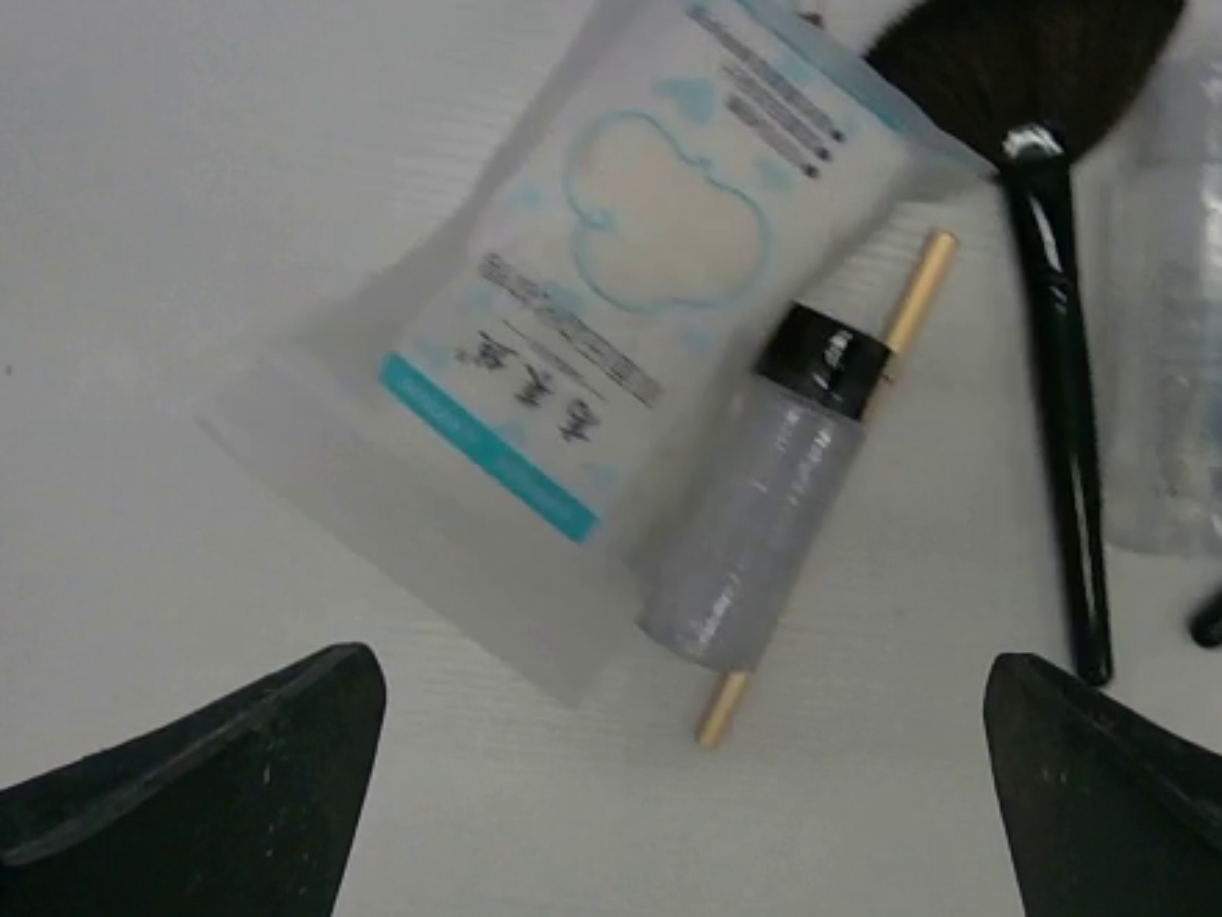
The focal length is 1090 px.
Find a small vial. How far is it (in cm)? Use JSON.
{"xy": [1206, 212], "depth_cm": 25.0}
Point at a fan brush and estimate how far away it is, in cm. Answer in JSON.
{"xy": [1026, 59], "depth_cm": 26.3}
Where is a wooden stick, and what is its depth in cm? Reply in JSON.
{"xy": [940, 245], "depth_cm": 27.9}
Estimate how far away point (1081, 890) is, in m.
0.112
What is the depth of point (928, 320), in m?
0.286
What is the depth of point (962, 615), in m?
0.302
